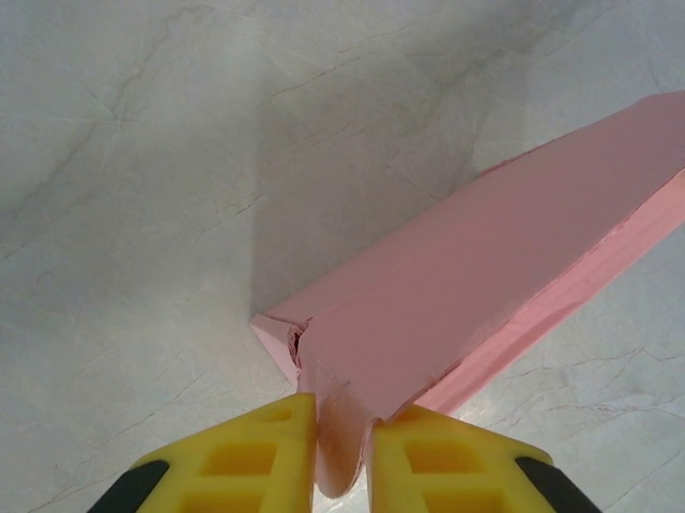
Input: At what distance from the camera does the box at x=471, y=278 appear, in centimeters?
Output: about 9.5 centimeters
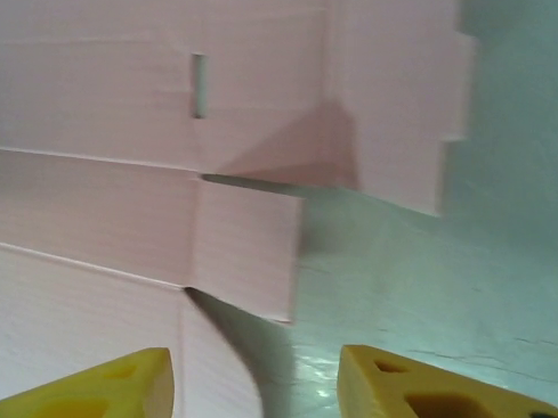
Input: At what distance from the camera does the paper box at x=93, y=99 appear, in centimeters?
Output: about 15.8 centimeters
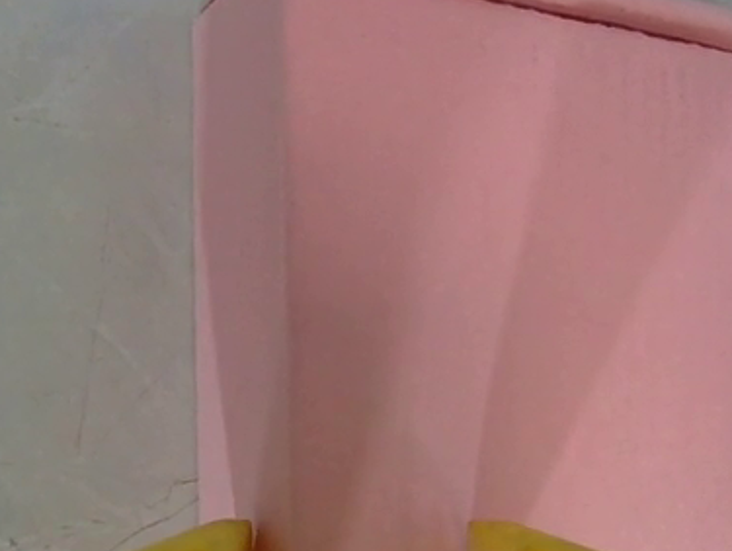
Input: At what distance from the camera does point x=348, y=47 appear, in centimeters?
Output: about 8.8 centimeters
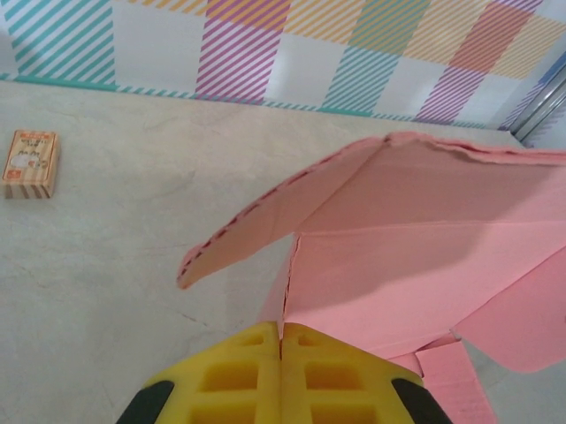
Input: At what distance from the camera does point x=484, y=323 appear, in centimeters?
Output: about 17.9 centimeters
